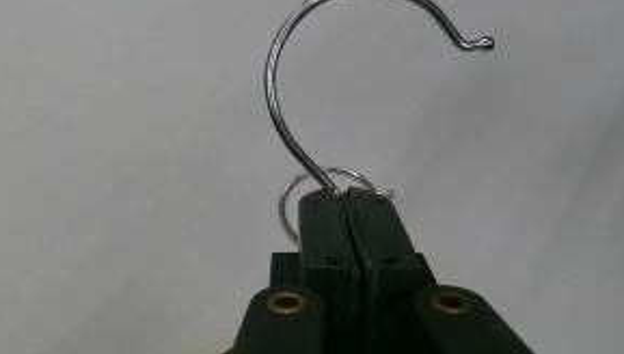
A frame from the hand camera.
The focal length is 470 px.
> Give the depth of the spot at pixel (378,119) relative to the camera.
about 25.0 centimetres
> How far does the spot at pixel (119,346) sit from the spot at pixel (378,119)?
about 16.3 centimetres
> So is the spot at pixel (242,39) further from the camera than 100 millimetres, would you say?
yes
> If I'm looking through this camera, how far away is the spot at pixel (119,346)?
about 17.3 centimetres
